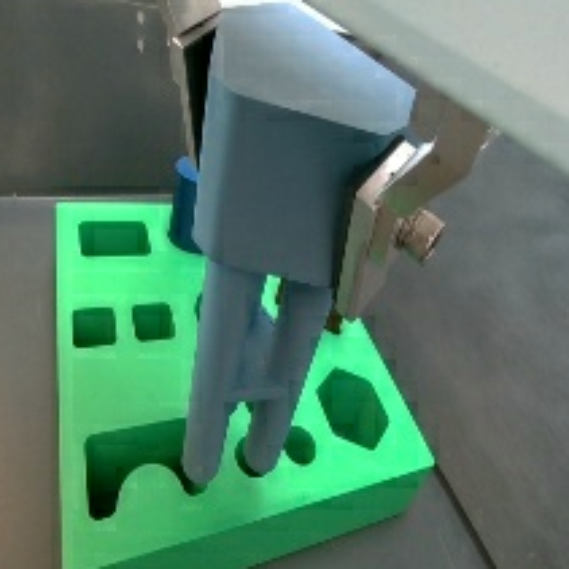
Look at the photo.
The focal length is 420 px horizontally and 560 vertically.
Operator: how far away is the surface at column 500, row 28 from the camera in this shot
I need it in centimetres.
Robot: It's 6.6 cm away.
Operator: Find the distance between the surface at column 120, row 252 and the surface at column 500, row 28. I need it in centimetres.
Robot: Approximately 33.9 cm.
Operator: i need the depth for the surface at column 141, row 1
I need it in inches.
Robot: Looks like 15.7 in.
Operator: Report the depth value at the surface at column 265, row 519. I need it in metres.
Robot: Somewhere near 0.230 m.
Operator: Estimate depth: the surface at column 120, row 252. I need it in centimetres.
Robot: Its depth is about 35.6 cm.
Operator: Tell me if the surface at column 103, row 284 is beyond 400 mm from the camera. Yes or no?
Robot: no
